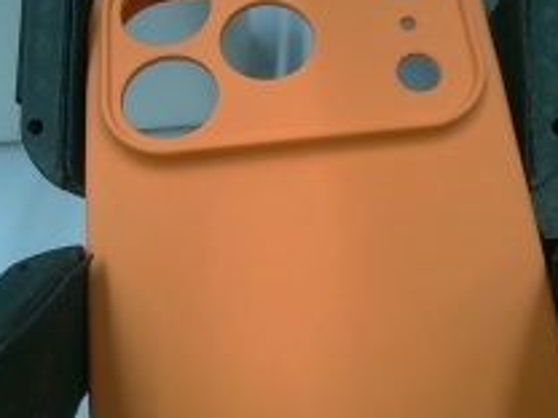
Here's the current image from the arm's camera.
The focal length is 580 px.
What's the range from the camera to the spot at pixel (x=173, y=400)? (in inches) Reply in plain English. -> It's roughly 3.2 inches from the lens.
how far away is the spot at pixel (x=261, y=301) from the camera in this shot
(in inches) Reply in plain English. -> I'd estimate 3.5 inches.
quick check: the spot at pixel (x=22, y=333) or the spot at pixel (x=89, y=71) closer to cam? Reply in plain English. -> The spot at pixel (x=22, y=333) is nearer the lens.
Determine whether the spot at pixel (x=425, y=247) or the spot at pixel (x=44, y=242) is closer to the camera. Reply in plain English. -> The spot at pixel (x=425, y=247) is closer to the camera.
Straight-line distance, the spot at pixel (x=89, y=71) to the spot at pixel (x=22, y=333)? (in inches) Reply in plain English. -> approx 2.4 inches
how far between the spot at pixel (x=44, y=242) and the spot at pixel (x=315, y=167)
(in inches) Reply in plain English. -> Roughly 7.9 inches in a straight line.
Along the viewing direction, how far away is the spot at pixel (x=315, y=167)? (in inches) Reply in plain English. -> 3.7 inches from the camera.
